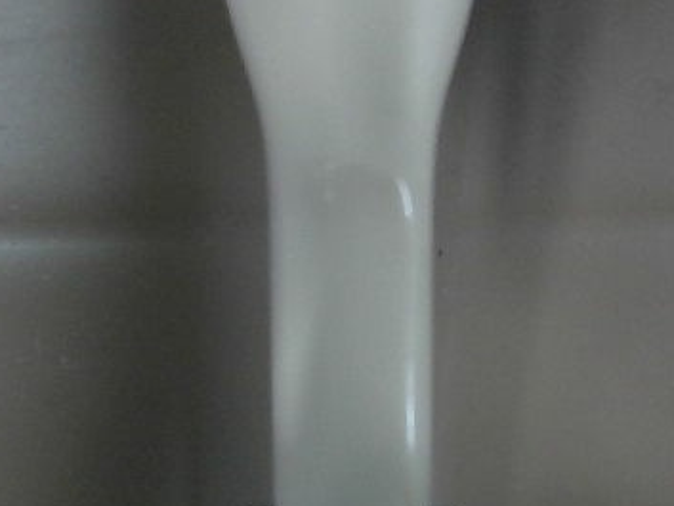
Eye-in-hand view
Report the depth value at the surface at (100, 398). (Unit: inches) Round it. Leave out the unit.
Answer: 14
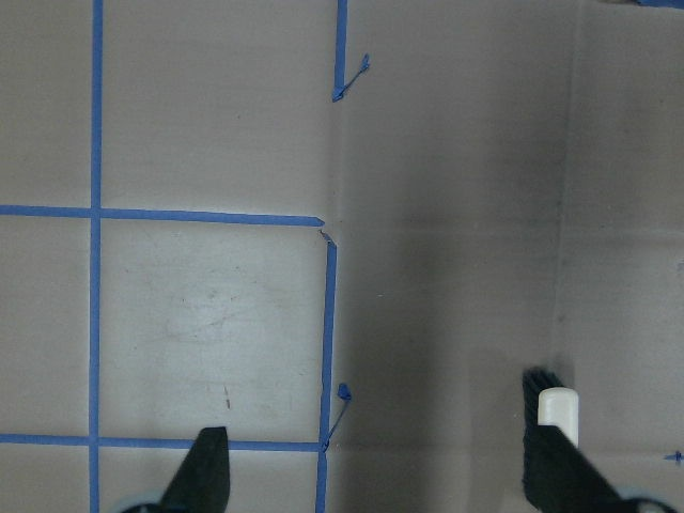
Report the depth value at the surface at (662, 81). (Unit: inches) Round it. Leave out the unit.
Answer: 20
